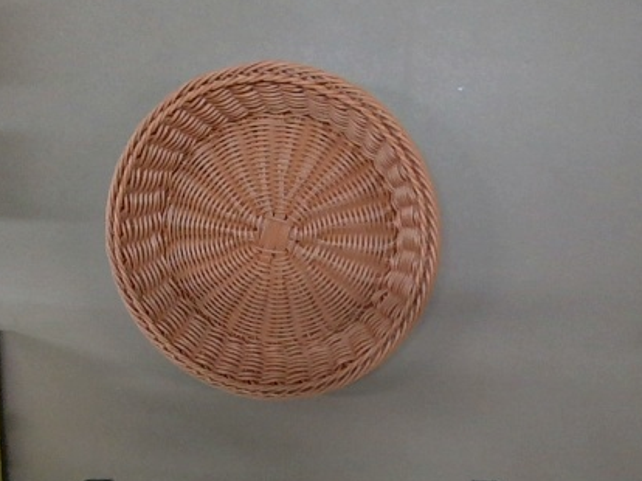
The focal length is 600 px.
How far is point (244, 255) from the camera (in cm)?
57.4
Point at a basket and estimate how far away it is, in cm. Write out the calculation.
Pixel: (273, 211)
Edge pixels: (272, 62), (272, 397)
Size in the image = 397 - 62 = 335 px
Physical size ≈ 29.3 cm
Distance = focal length · physical size / size in the image = 600 · 29.3 / 335 = 52.5 cm
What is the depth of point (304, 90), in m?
0.505
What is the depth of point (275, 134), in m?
0.547
